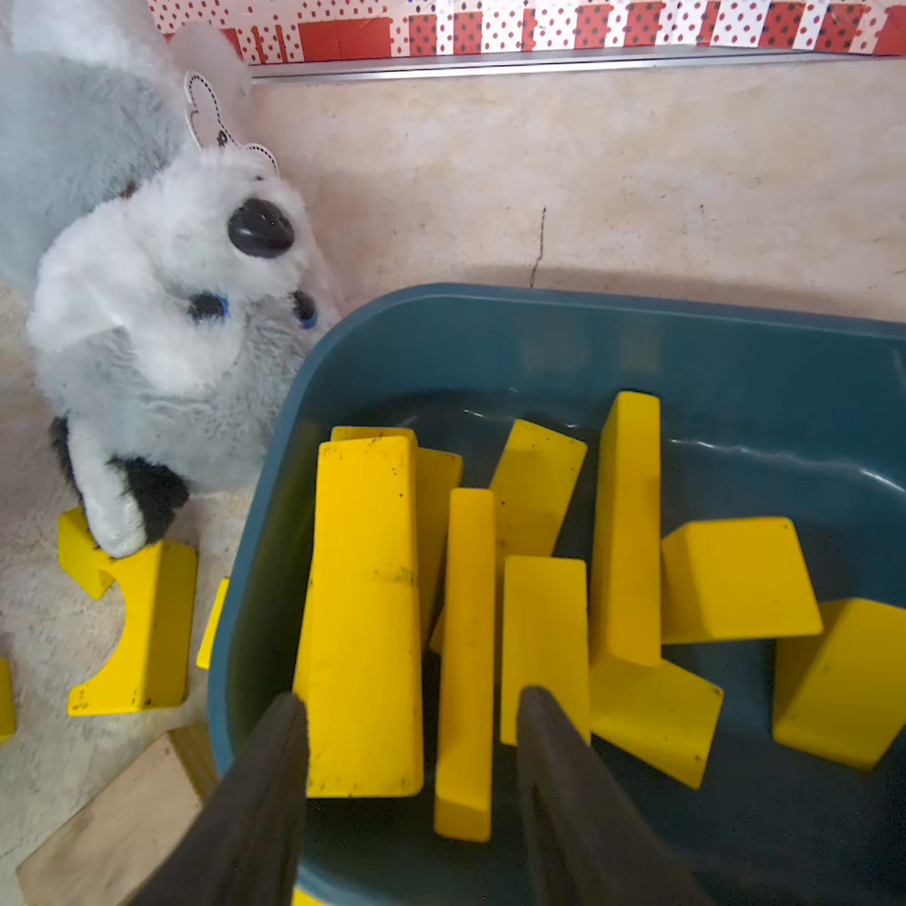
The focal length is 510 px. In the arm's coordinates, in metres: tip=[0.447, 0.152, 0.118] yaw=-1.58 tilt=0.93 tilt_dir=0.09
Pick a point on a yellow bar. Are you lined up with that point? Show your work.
Yellow bar: pixel (469, 674)
Where the gripper would land if lowered vertically: (430, 730)
Offset right in the image ≈ 0.011 m
Offset up in the image ≈ 0.013 m
Image right, in the arm's axes = (cos(yaw), sin(yaw)) = (cos(-1.58), sin(-1.58)) = (-0.009, -1.000)
Image up, in the arm's axes = (-sin(yaw), cos(yaw)) = (1.000, -0.009)
Move = offset right × image right + offset up × image up = 0.011 × (-0.009, -1.000) + 0.013 × (1.000, -0.009) = (0.013, -0.011) m
Goal = tip + move = (0.447, 0.152) + (0.013, -0.011) = (0.460, 0.141) m
Distance to move = √(0.013² + (-0.011)²) = 0.017 m
Lined up (within 0.02 m)? 0.017 < 0.02, so yes
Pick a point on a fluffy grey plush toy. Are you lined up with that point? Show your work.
Fluffy grey plush toy: pixel (81, 177)
Where the gripper would land if lowered vertically: (430, 730)
Offset right in the image ≈ -0.117 m
Offset up in the image ≈ 0.162 m
Image right, in the arm's axes = (cos(yaw), sin(yaw)) = (cos(-1.58), sin(-1.58)) = (-0.009, -1.000)
Image up, in the arm's axes = (-sin(yaw), cos(yaw)) = (1.000, -0.009)
Move = offset right × image right + offset up × image up = -0.117 × (-0.009, -1.000) + 0.162 × (1.000, -0.009) = (0.163, 0.116) m
Goal = tip + move = (0.447, 0.152) + (0.163, 0.116) = (0.610, 0.268) m
Distance to move = √(0.163² + 0.116²) = 0.200 m
Lined up (within 0.02 m)? 0.200 ≥ 0.02, so no
